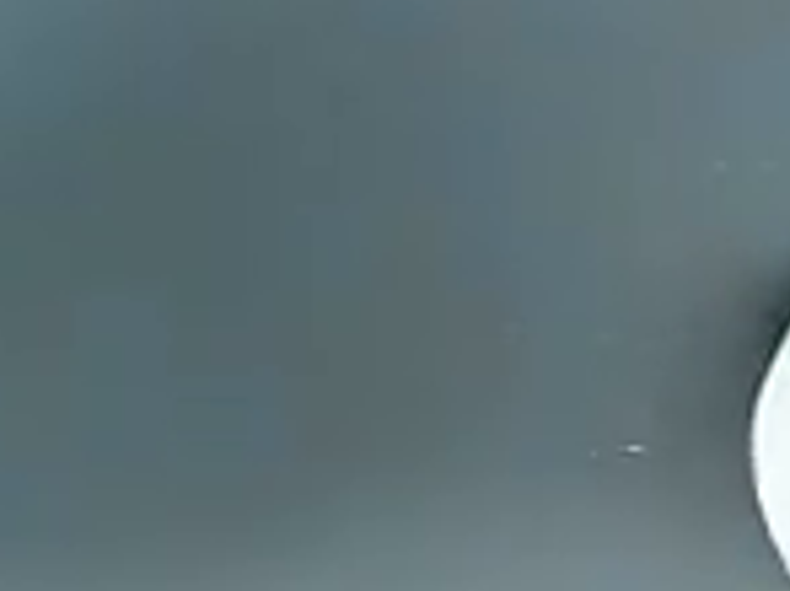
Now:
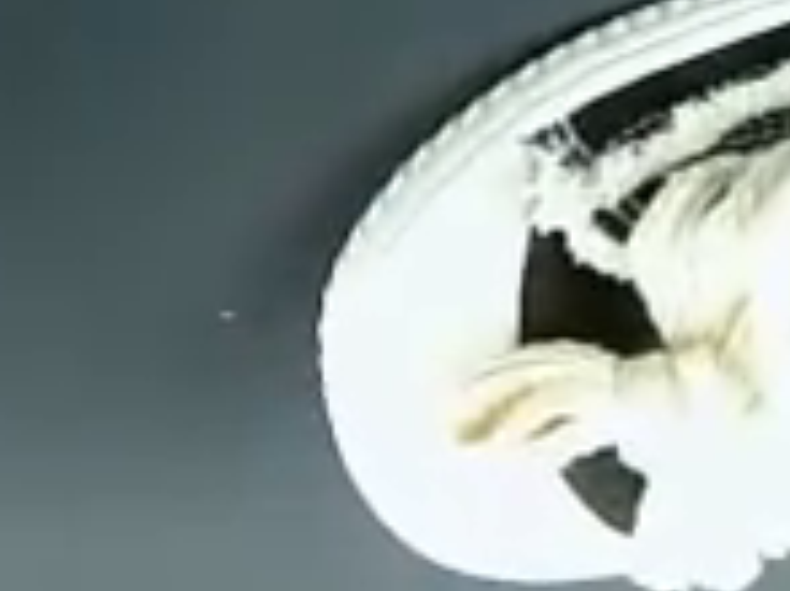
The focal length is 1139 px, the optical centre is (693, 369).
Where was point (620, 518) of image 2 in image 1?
out of view
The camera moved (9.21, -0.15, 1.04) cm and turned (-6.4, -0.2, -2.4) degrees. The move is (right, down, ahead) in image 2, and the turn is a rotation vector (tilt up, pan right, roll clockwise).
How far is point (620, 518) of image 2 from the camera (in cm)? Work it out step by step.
Same point in image 1: out of view, so can't triangulate
Depth ≈ 20.2 cm
